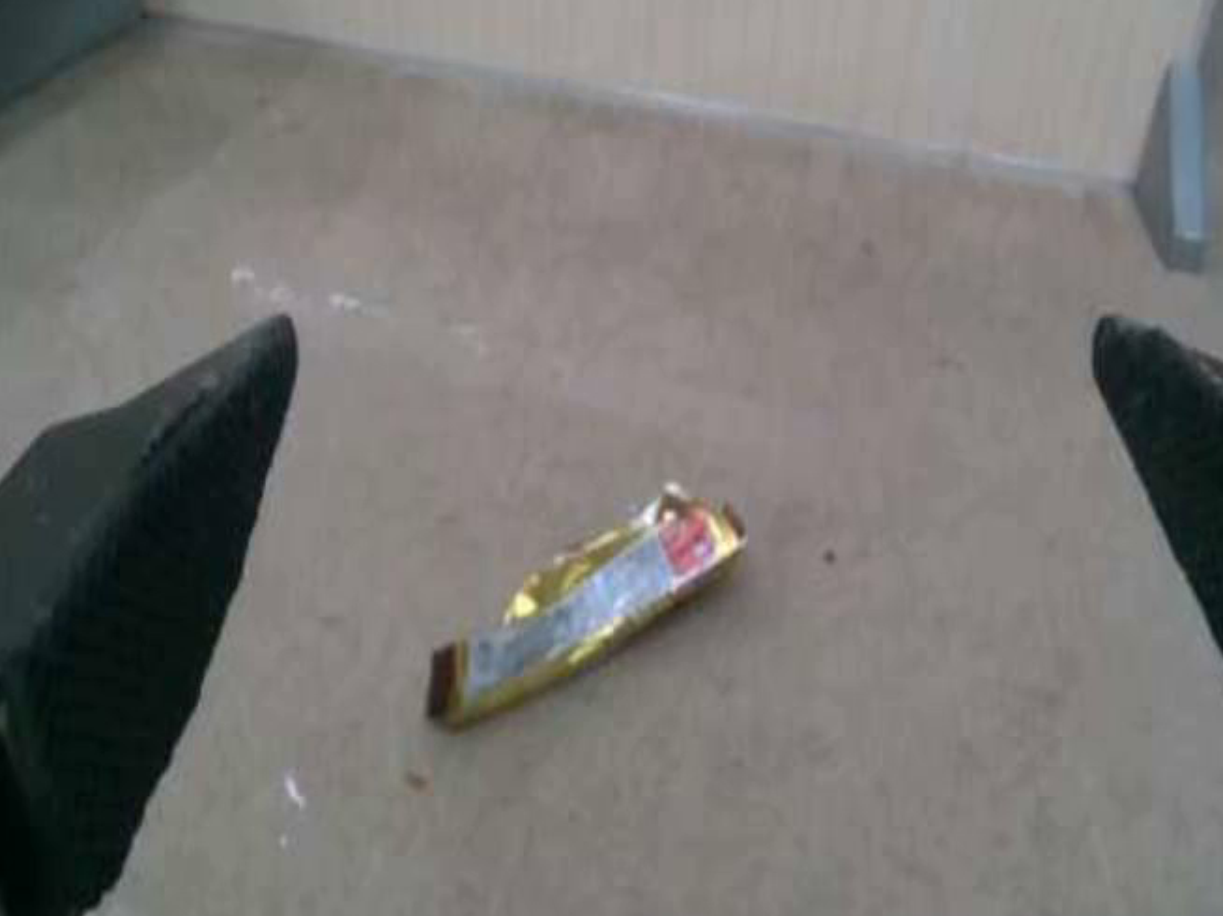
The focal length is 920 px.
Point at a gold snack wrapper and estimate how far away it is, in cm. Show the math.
Position in the image: (589, 606)
Edges: (426, 708), (728, 507)
Size in pixels = sqrt((728 - 426)^2 + (708 - 507)^2) = 363 px
Real size ≈ 19.2 cm
Distance from the camera = focal length * real size / size in pixels = 920 * 19.2 / 363 = 48.7 cm
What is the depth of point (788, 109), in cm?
105.5
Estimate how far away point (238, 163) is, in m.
0.93
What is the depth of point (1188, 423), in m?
0.10
